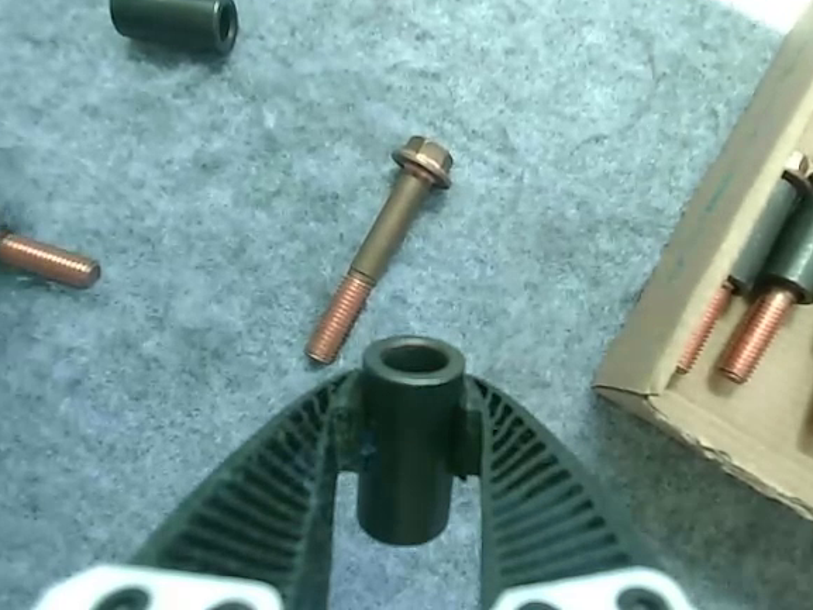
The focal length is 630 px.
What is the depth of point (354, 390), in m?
0.121
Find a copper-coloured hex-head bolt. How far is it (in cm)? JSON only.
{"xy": [424, 162], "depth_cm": 19.3}
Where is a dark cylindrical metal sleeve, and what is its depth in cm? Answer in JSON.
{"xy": [190, 19], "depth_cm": 19.7}
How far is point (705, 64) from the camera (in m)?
0.215
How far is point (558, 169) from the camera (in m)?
0.208
